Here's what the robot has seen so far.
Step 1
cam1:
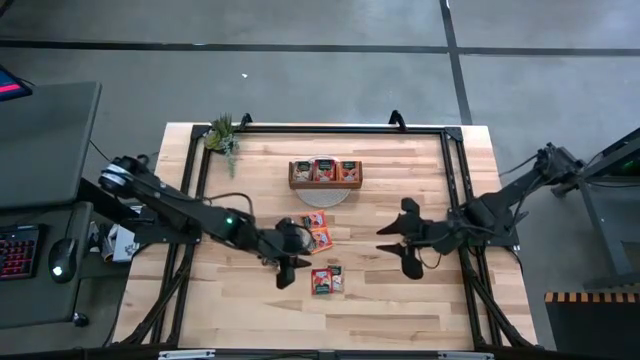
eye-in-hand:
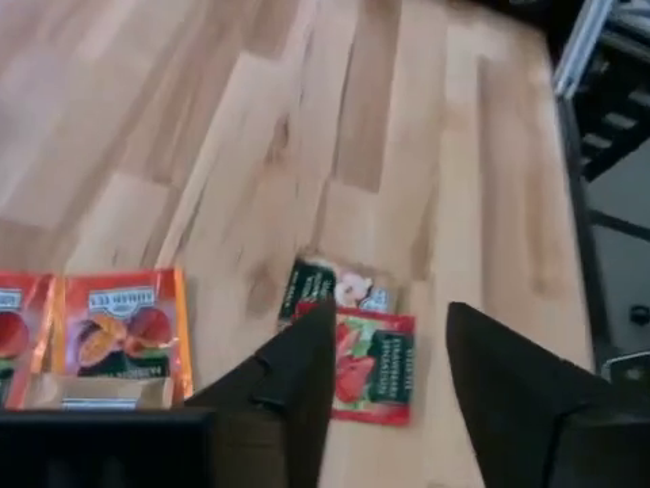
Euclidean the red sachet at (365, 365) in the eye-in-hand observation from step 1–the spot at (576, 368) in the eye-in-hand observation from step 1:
20.0 cm
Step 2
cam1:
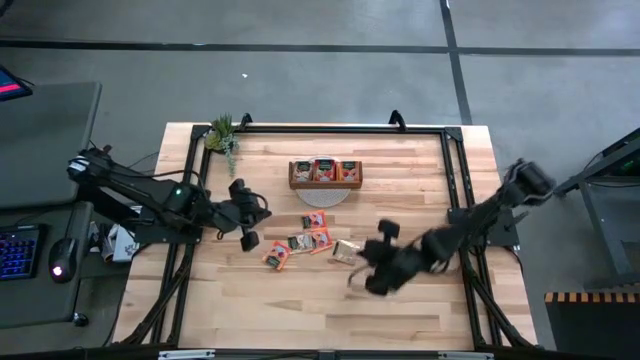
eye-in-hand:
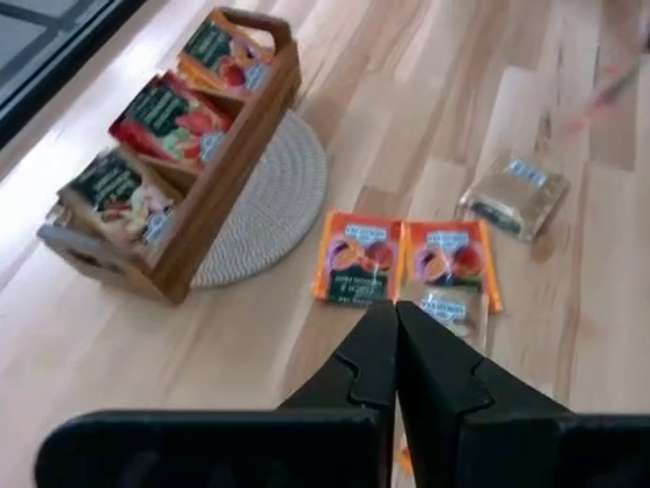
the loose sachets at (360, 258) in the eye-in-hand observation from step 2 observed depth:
33.2 cm
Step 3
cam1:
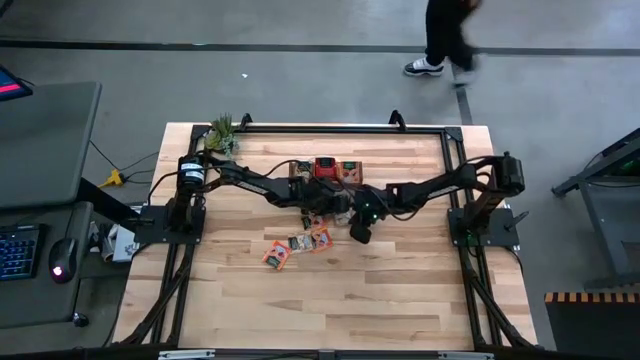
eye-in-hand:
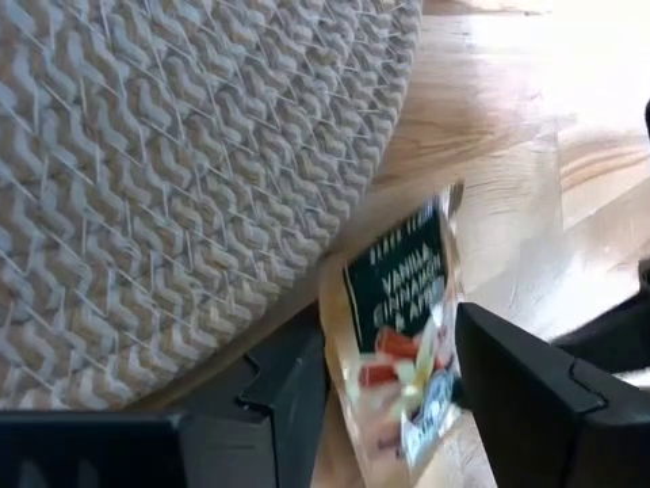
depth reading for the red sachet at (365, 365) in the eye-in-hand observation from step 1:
26.1 cm
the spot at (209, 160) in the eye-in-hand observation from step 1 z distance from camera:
31.1 cm
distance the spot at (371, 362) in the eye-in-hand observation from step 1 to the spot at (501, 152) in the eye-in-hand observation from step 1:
24.2 cm
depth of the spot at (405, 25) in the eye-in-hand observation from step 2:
47.5 cm
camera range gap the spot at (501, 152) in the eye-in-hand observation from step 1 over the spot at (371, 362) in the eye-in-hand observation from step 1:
12.8 cm
